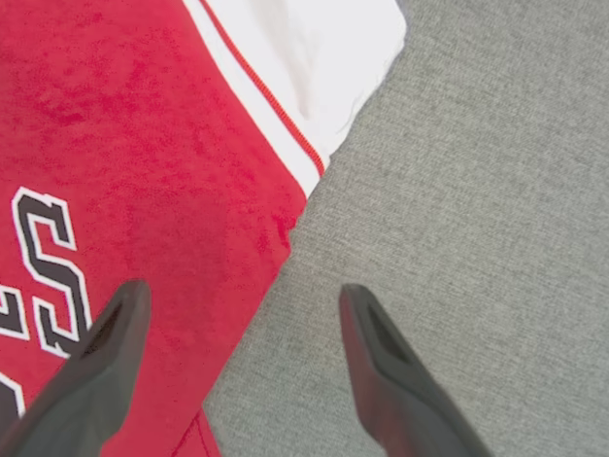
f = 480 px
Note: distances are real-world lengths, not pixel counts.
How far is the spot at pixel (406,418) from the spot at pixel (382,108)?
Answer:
My estimate is 137 millimeters.
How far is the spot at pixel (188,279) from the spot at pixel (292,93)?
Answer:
My estimate is 75 millimeters.
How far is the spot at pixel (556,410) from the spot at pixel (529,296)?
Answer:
My estimate is 50 millimeters.
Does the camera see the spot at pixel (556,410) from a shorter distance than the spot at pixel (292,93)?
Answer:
Nope
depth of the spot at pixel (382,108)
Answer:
191 millimeters, roughly.
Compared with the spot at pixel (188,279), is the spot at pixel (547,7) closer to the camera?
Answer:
Nope
